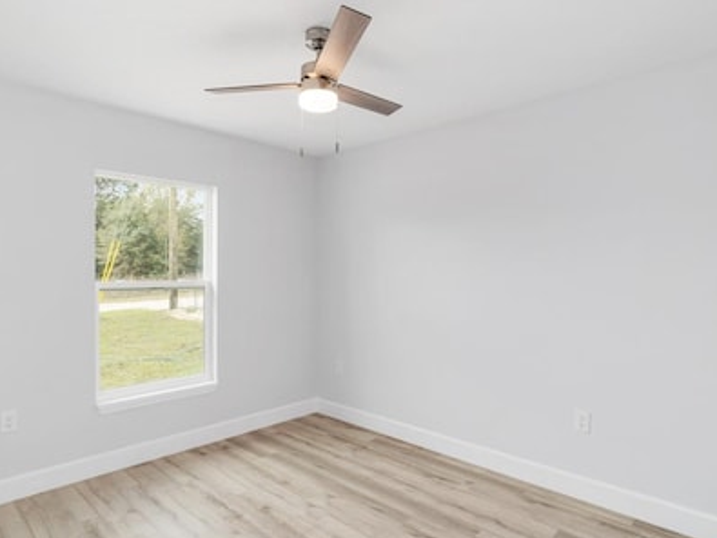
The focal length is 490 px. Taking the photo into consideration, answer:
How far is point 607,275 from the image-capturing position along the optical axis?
294cm

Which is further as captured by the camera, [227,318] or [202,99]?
[227,318]

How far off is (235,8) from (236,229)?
2250 mm

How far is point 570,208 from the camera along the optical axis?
10.2 feet

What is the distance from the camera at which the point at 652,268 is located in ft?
9.10

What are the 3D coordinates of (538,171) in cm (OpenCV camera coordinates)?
(118, -64, 325)

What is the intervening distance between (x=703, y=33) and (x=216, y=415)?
157 inches

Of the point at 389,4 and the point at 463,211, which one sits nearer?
the point at 389,4

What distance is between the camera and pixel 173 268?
3857 mm

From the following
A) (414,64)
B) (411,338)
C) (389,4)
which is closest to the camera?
(389,4)

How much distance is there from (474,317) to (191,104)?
8.14 ft

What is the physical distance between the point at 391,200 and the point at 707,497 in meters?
2.82

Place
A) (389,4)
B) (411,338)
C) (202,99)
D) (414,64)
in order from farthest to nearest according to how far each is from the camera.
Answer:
(411,338), (202,99), (414,64), (389,4)

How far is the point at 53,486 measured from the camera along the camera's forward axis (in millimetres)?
3031

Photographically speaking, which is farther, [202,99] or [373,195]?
[373,195]

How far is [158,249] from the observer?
3.76m

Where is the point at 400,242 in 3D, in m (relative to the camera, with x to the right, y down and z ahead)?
(0.34, -0.22, 4.08)

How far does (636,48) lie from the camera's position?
2501mm

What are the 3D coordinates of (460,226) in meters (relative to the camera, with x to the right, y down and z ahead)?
(0.76, -0.32, 3.68)

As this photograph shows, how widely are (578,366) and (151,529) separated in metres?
2.64

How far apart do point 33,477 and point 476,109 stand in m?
3.74

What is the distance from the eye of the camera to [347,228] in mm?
4489

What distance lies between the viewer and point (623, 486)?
2853 millimetres
